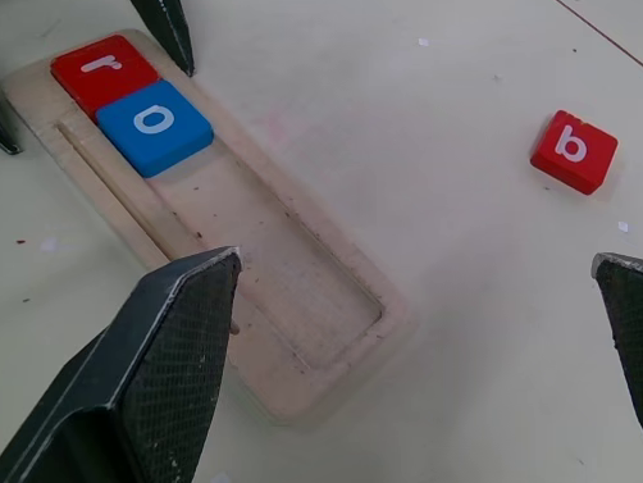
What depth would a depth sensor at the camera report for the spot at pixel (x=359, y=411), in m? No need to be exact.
Approx. 0.16 m
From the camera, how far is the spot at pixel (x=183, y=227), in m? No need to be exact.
Approx. 0.18 m
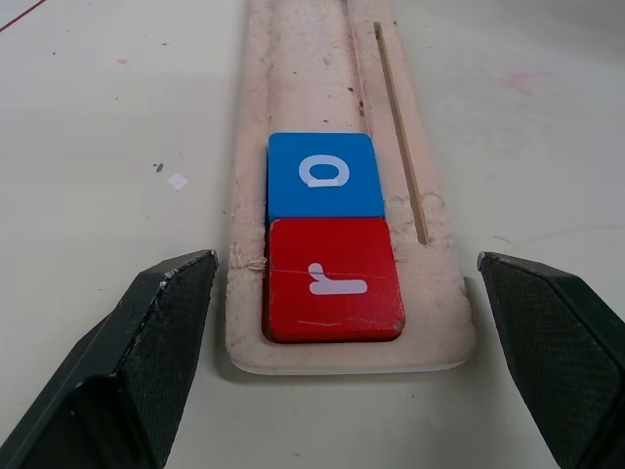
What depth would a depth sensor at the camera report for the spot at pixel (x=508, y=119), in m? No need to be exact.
Approx. 0.14 m
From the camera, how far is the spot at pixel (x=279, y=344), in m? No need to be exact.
Approx. 0.09 m
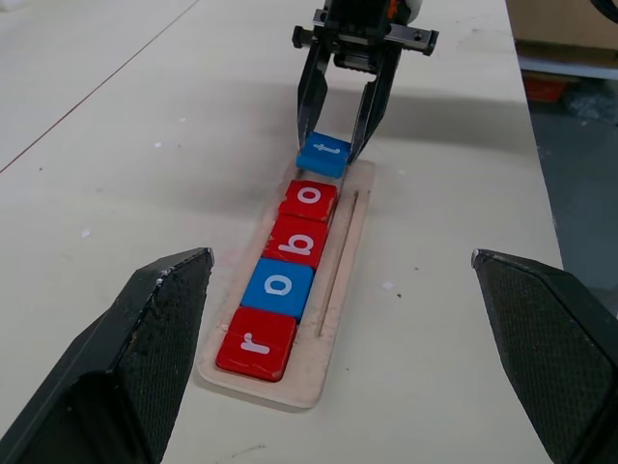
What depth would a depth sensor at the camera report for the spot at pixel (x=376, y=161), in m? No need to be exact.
Approx. 0.27 m
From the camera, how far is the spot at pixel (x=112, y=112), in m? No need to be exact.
Approx. 0.31 m
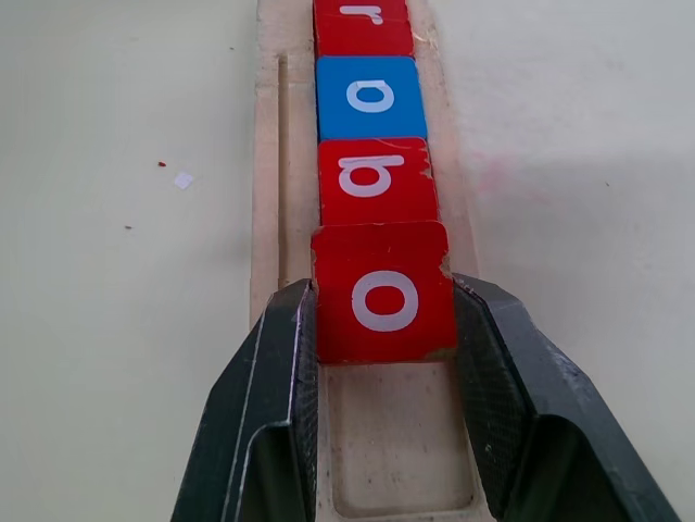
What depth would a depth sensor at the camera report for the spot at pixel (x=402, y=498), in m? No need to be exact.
Approx. 0.09 m
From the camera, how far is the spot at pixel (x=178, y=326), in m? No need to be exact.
Approx. 0.11 m
